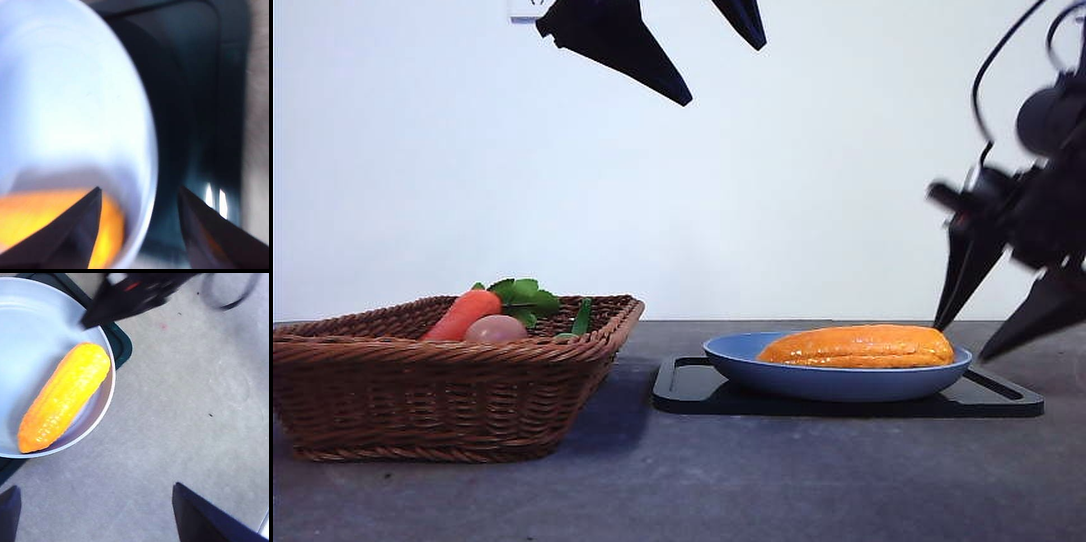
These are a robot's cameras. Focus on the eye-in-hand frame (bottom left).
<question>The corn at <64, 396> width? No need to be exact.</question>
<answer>Around 4 cm across.</answer>
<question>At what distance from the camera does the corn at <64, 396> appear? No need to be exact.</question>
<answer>Close to 31 cm.</answer>
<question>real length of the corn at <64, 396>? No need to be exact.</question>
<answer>I'd say 14 cm.</answer>
